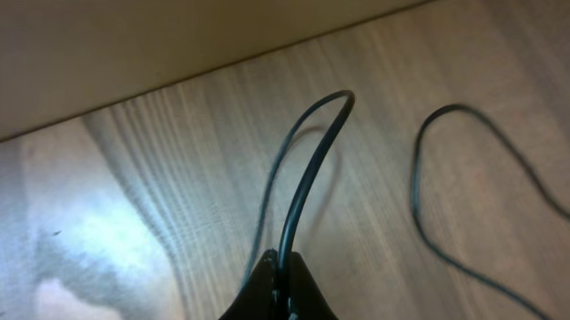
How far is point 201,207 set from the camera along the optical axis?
20.7cm

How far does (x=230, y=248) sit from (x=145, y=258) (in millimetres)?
61

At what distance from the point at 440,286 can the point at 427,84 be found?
13.8 cm

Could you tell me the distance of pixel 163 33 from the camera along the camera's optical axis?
7.18 inches

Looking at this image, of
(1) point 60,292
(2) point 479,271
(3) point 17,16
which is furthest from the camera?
(1) point 60,292

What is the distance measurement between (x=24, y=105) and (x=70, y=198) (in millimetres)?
71

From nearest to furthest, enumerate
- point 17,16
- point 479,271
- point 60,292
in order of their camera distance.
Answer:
point 17,16, point 479,271, point 60,292

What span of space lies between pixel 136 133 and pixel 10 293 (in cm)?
14.1

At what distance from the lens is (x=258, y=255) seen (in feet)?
0.645

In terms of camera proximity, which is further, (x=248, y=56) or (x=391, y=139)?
(x=248, y=56)

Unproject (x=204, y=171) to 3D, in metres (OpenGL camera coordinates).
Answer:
(-0.058, -0.008, -0.213)

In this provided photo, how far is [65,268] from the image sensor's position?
8.12 inches

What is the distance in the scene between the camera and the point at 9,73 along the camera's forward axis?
173mm

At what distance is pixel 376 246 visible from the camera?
19.1cm

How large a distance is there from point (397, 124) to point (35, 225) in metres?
0.273

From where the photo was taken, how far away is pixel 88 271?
204 mm

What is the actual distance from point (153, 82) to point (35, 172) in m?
0.115

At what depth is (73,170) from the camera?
0.222 metres

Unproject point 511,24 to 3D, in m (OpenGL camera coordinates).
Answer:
(0.169, 0.101, -0.218)

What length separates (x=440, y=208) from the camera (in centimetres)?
19.3

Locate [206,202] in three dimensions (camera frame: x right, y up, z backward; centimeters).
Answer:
(-5.5, -3.0, -20.8)

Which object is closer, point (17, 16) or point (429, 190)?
point (17, 16)
